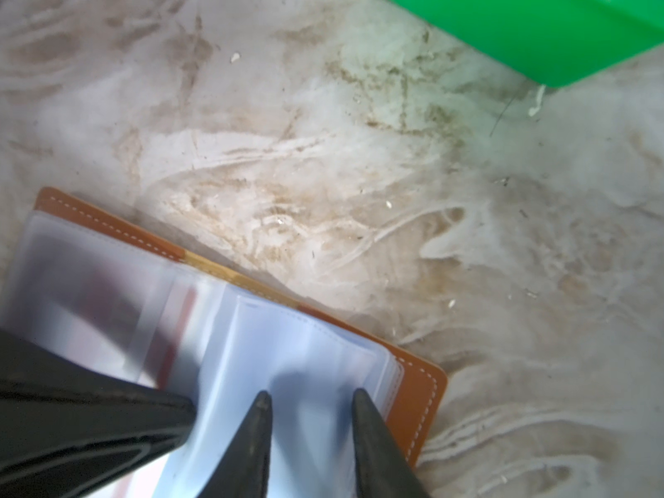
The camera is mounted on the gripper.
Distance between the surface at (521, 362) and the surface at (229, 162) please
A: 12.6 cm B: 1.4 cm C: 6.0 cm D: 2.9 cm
A: 12.6 cm

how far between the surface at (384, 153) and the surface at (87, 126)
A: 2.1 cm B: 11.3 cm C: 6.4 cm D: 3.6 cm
B: 11.3 cm

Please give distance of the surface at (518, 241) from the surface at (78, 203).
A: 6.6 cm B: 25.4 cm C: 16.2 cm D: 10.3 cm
C: 16.2 cm

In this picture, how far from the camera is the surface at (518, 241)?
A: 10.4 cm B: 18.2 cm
A: 10.4 cm

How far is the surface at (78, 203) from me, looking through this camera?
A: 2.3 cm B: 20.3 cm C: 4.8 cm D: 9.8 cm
D: 9.8 cm

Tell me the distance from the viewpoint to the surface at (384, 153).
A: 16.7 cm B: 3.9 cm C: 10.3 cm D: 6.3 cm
C: 10.3 cm

